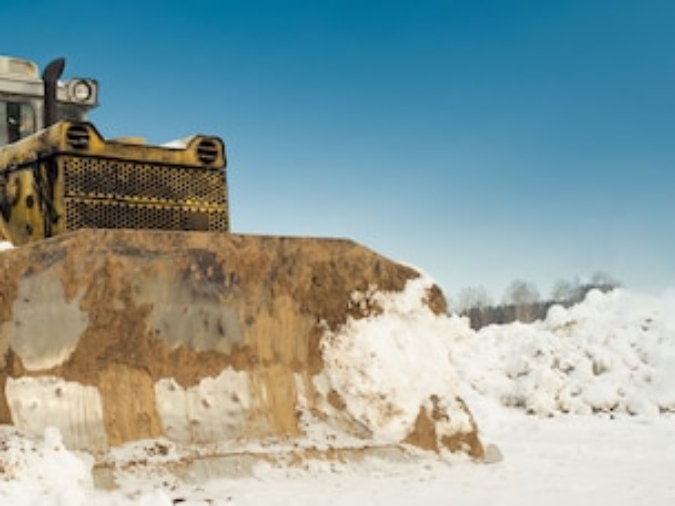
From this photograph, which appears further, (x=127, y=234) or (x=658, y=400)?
(x=658, y=400)

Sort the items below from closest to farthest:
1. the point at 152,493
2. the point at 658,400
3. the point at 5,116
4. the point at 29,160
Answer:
the point at 152,493 < the point at 29,160 < the point at 5,116 < the point at 658,400

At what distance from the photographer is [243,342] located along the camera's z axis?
571 cm

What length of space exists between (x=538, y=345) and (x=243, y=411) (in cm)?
717

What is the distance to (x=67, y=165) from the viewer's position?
6325 mm

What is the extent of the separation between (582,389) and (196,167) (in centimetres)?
574

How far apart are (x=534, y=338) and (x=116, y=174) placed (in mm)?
7168

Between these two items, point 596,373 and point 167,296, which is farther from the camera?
point 596,373

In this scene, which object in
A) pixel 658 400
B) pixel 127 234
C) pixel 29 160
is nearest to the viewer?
pixel 127 234

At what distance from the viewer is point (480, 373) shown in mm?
11891

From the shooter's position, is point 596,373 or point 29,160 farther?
point 596,373

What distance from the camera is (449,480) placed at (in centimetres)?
548

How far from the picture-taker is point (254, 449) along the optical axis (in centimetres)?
548

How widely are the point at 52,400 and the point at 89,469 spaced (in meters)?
0.36

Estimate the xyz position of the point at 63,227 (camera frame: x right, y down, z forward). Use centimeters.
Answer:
(-141, -13, 628)

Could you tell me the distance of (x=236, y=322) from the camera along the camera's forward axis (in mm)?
5714

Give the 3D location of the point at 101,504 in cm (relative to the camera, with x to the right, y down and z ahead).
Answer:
(-90, 96, 466)

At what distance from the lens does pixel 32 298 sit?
5.19 metres

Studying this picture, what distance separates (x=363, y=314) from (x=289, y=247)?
19.8 inches

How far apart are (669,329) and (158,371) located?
27.7 ft

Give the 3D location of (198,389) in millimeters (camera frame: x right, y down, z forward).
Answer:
(-633, 626, 5549)

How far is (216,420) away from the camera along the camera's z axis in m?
5.52

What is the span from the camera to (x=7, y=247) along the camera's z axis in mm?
5325
